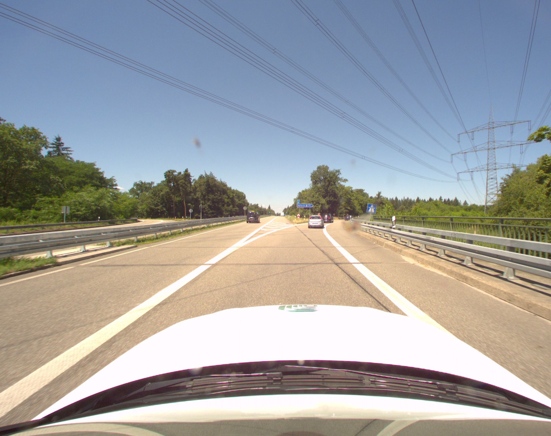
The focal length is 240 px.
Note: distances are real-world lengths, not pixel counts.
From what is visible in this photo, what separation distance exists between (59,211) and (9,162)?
944 cm

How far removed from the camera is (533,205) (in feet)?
71.7

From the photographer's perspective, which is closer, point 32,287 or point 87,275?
point 32,287

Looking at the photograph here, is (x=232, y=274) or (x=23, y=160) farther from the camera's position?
(x=23, y=160)

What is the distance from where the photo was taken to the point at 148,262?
26.6ft

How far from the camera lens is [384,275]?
5.78 meters

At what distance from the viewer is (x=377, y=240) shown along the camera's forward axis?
41.0 feet

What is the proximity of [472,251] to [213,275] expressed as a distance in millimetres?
6366

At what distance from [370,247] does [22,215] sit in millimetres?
46034

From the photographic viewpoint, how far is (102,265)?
776cm

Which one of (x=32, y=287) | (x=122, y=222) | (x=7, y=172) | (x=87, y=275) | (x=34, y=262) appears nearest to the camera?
(x=32, y=287)

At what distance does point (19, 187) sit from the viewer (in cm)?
4480

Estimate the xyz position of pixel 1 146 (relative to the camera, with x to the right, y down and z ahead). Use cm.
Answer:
(-3709, -968, 3601)

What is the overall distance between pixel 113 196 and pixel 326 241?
49759mm

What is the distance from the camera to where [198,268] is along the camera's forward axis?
7135mm

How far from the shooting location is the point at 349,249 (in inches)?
399

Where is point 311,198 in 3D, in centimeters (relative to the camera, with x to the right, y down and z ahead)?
(1022, -538, 6543)

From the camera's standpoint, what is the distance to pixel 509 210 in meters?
25.0

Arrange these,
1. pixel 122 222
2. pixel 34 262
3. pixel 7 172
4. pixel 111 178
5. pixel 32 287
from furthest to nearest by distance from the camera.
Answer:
pixel 111 178 → pixel 122 222 → pixel 7 172 → pixel 34 262 → pixel 32 287

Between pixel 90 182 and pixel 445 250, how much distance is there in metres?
67.1

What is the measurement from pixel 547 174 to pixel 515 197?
358 centimetres

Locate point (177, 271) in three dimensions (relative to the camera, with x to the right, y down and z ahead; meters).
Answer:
(-2.59, 1.43, 6.81)

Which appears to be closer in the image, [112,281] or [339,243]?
[112,281]
